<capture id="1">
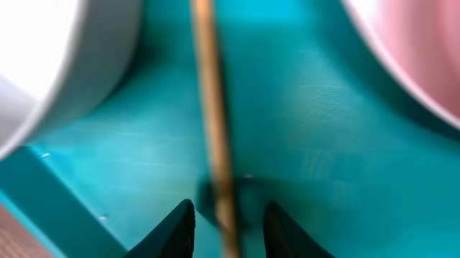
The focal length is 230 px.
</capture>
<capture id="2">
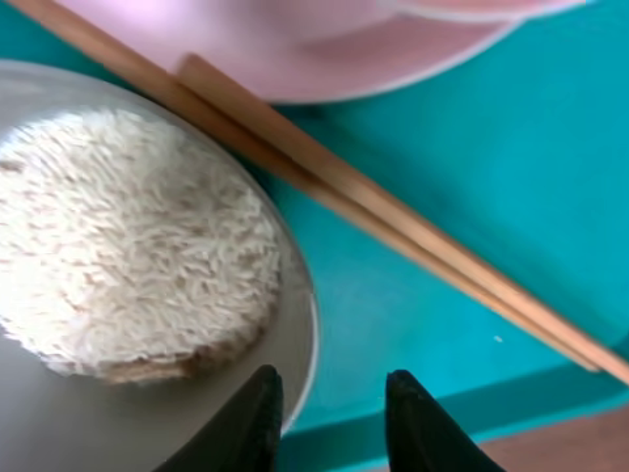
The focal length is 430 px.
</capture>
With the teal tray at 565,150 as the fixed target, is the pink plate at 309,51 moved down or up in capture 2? Down
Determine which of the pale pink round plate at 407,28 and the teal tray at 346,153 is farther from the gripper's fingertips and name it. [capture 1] The pale pink round plate
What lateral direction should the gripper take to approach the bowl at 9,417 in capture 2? Left
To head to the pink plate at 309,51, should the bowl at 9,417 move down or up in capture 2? Up
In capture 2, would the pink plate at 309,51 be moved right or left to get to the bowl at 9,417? Left
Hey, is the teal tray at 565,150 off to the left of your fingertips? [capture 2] Nope
